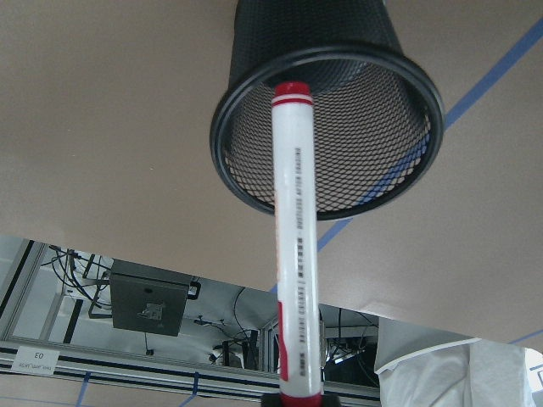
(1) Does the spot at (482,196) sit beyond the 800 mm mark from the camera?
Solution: nope
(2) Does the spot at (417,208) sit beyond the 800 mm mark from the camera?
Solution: nope
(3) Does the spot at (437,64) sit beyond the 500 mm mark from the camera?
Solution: nope
